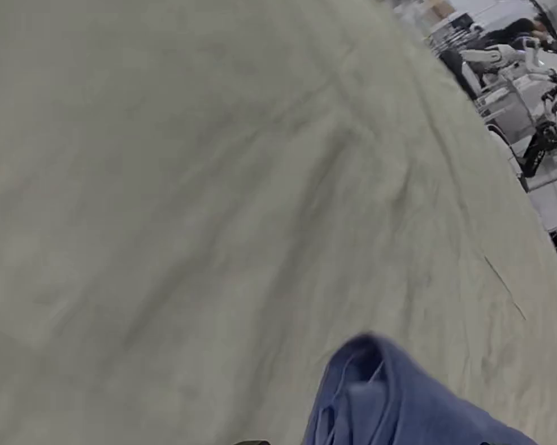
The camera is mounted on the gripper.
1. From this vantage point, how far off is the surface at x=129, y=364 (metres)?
0.092 m.
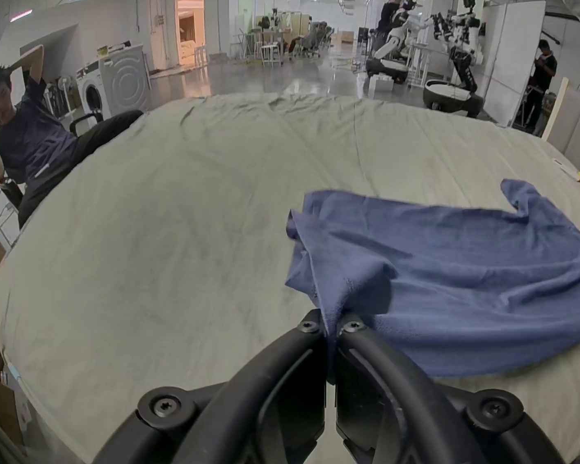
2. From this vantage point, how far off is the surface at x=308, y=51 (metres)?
4.785 m.
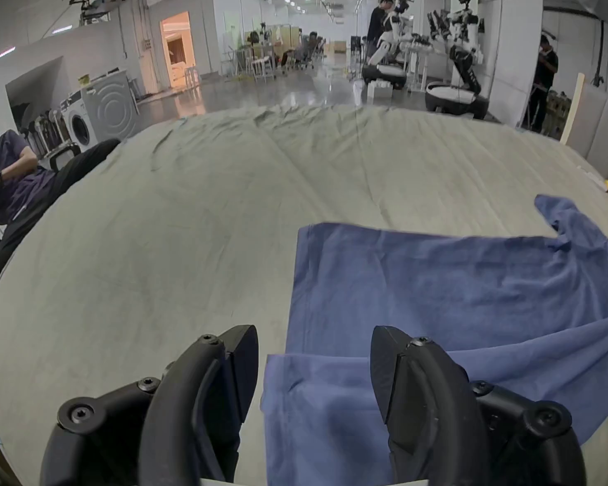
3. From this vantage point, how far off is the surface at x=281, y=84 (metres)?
3.594 m.
